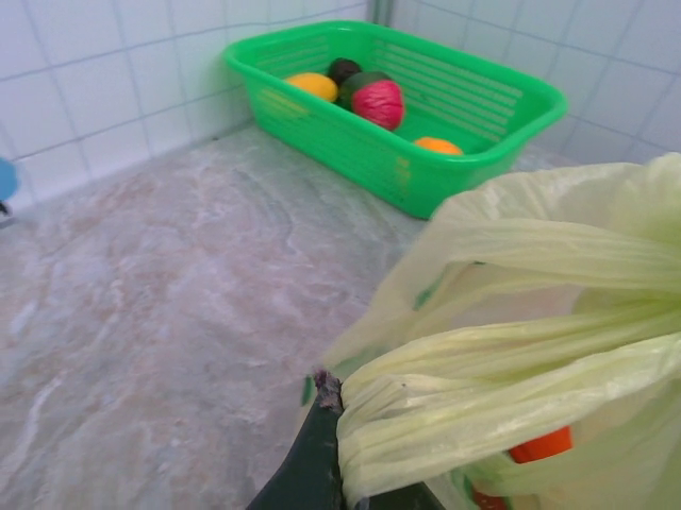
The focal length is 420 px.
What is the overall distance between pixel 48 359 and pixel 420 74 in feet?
1.809

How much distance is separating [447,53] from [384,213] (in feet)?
0.876

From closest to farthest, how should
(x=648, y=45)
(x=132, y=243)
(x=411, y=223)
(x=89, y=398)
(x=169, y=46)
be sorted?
(x=89, y=398) < (x=132, y=243) < (x=411, y=223) < (x=169, y=46) < (x=648, y=45)

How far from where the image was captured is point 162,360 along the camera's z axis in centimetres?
30.7

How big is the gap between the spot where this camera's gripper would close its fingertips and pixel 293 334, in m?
0.241

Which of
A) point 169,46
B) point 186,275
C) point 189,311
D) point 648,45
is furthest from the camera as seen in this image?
point 648,45

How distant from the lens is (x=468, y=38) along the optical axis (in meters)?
0.656

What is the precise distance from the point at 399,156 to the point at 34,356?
336 millimetres

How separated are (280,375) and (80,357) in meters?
0.148

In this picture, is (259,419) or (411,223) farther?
(411,223)

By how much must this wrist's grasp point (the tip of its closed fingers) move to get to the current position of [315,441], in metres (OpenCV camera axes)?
(-0.005, -0.004, -0.030)

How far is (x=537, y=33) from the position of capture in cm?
59.1

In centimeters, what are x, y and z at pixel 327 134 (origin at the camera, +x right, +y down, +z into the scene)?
(-1.3, -13.3, 45.3)

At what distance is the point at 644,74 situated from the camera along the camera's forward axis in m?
0.536

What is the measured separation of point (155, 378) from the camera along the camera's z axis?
0.973 ft

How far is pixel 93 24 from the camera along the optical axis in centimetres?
41.4

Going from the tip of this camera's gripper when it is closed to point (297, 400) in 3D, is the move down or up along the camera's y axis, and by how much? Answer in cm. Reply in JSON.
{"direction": "down", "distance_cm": 6.7}

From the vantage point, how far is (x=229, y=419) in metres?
0.279

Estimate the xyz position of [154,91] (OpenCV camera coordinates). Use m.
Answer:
(-0.221, -0.198, 0.496)

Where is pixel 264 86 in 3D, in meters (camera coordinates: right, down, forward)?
(-0.086, -0.196, 0.477)

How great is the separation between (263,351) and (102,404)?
0.113m

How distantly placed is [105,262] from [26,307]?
6.9 centimetres

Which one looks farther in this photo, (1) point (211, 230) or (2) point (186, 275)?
(1) point (211, 230)

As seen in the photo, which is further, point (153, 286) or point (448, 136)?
point (448, 136)

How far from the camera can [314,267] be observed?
387 mm

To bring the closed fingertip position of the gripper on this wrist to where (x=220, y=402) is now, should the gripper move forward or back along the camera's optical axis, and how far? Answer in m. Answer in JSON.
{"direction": "forward", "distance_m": 0.192}

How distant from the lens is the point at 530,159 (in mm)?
560
